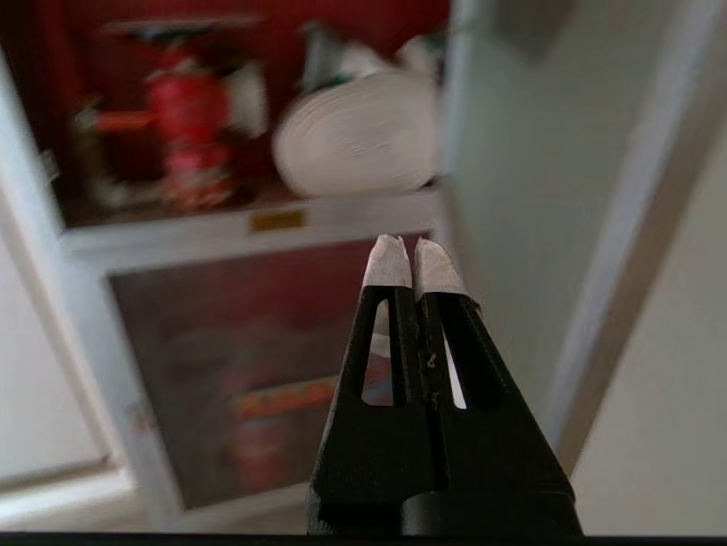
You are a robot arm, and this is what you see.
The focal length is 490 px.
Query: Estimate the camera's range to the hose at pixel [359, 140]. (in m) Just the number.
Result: 0.796
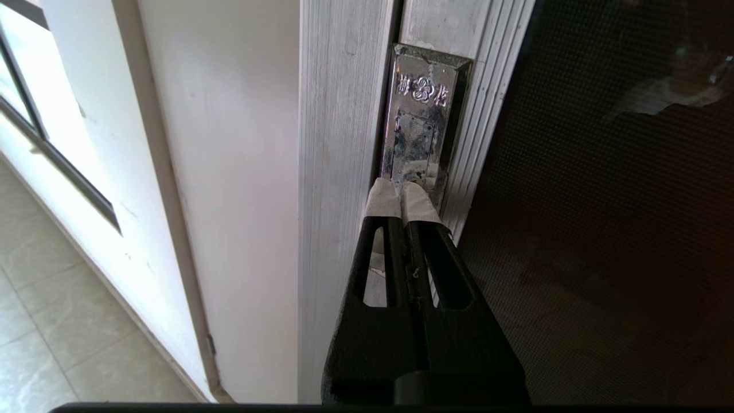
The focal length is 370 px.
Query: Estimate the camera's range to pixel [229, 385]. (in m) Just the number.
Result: 1.215
